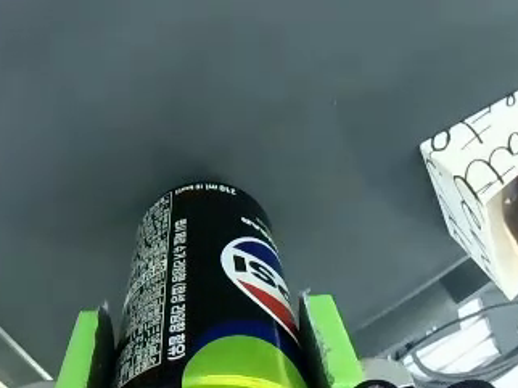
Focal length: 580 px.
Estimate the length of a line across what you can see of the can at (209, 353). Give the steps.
Physical size ~ 4.4 cm
Edges: (116, 353), (301, 353)
Size in the image = 301 - 116 = 185 px
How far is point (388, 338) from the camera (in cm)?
26.5
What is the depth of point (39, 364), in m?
0.257
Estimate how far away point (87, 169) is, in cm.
22.4
